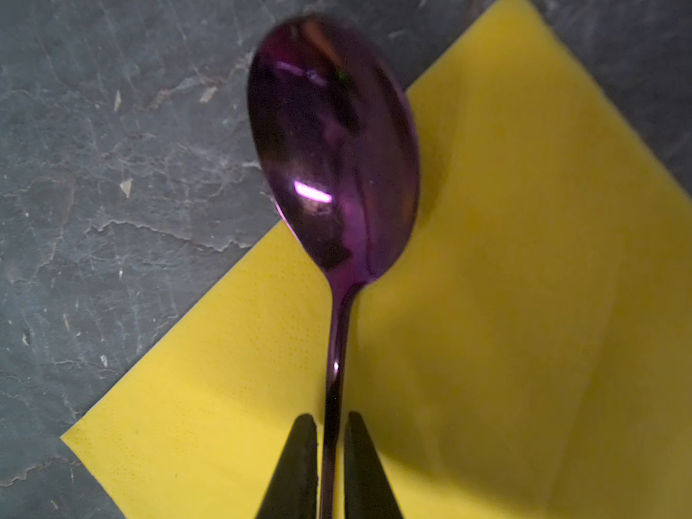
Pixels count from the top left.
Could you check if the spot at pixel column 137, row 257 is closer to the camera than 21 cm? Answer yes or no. Yes
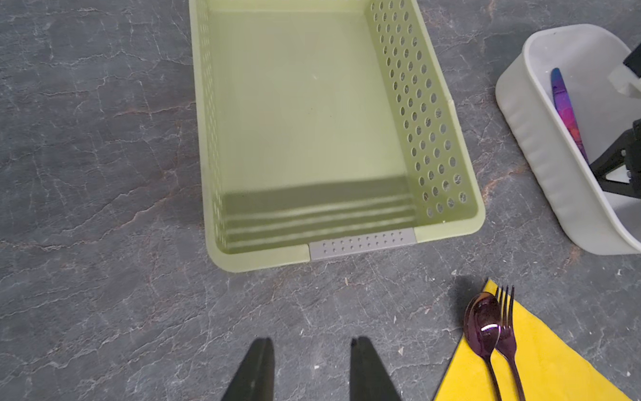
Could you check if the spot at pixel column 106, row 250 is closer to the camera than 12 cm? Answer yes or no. No
